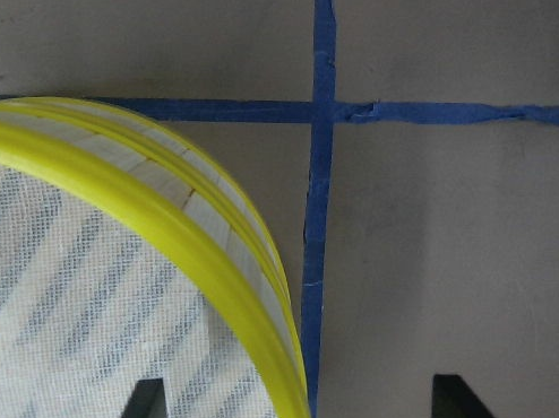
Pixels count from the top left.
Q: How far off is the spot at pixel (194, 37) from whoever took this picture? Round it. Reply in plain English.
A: About 23 cm from the camera.
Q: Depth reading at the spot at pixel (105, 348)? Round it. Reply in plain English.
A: The spot at pixel (105, 348) sits about 17 cm away.
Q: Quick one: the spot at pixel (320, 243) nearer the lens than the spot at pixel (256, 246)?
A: Nope.
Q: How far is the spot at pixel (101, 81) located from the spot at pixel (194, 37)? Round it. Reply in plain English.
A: Somewhere around 5 cm.
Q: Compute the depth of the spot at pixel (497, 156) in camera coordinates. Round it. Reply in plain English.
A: Looks like 25 cm.
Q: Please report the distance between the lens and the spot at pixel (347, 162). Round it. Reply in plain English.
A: I'd estimate 25 cm.
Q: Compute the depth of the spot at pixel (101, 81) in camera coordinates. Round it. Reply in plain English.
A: About 23 cm from the camera.
